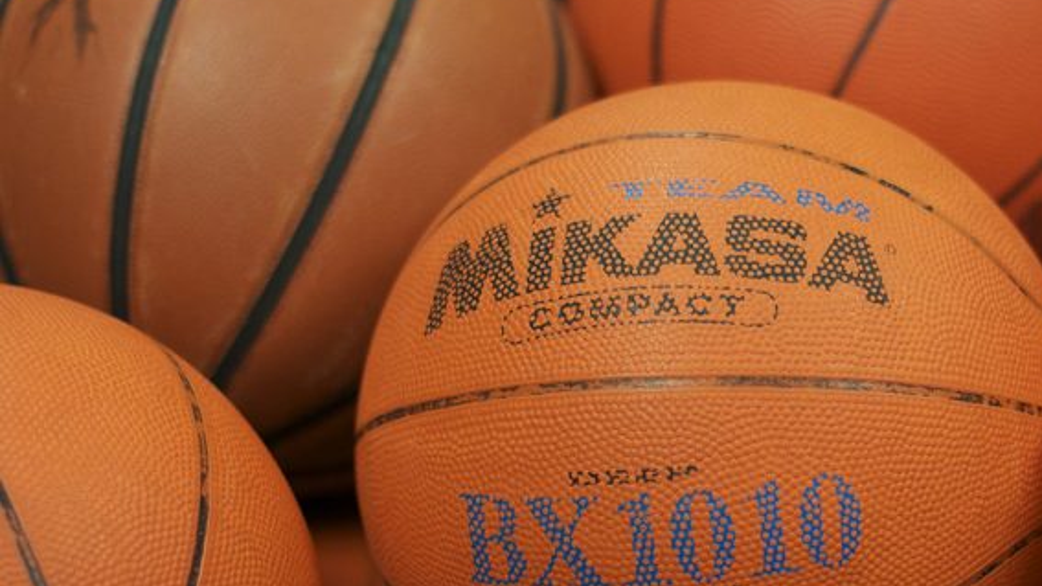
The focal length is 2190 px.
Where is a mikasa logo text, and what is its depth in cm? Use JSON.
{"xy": [656, 258], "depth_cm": 70.7}
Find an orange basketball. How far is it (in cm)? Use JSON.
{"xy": [721, 436], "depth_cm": 68.7}
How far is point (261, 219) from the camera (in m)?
0.83
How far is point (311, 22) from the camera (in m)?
0.84
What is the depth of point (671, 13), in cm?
91.2
